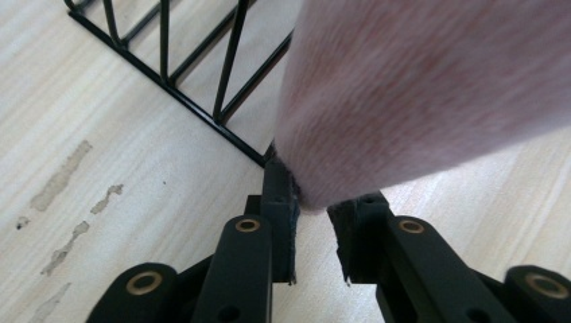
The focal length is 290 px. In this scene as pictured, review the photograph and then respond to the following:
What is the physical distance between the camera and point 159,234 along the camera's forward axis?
0.140m

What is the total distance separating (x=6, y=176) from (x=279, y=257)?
0.485 feet

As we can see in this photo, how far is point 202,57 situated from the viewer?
0.508 feet

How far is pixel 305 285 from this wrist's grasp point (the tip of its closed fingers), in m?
0.060

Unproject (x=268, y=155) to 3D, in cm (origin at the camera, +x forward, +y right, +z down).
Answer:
(14.7, -0.9, -0.3)

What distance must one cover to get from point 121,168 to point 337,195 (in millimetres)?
118

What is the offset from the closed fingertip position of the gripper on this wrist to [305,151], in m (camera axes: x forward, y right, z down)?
(-0.050, -0.005, -0.010)

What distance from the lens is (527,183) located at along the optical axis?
6.14 inches

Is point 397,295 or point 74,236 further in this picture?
point 74,236

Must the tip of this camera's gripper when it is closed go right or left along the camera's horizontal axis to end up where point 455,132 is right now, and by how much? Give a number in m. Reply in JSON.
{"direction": "right", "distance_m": 0.016}

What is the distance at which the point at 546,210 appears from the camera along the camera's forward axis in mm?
154

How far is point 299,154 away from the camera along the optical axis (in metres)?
0.067

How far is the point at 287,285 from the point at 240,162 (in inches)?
2.56

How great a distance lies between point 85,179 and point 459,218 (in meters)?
0.190

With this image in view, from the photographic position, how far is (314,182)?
7.3 cm

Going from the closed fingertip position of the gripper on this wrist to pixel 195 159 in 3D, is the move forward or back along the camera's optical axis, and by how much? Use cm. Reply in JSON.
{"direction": "forward", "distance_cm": 3.3}

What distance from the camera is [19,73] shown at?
149mm

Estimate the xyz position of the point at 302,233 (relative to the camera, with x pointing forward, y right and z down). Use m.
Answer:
(0.146, 0.008, 0.036)

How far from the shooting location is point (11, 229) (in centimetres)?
13.6

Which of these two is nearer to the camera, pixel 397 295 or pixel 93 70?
pixel 397 295

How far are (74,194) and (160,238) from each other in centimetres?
4.7

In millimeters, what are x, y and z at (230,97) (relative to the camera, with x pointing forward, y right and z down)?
(152, -29, -33)

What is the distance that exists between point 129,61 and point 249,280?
14.2cm

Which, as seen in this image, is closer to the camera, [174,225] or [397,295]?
[397,295]

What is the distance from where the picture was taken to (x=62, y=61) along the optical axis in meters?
0.150
